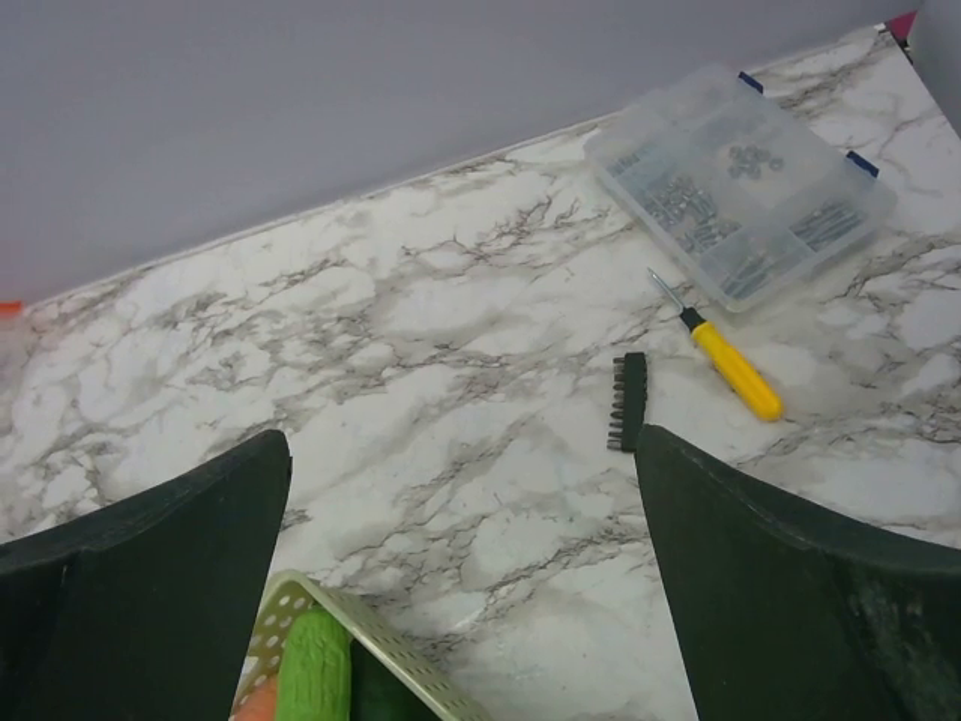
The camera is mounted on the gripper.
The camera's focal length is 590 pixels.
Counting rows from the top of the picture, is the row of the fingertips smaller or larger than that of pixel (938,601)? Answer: smaller
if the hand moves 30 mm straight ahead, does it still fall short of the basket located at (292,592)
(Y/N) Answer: Y
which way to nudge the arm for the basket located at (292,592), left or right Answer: left
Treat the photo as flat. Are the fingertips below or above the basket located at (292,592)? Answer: above
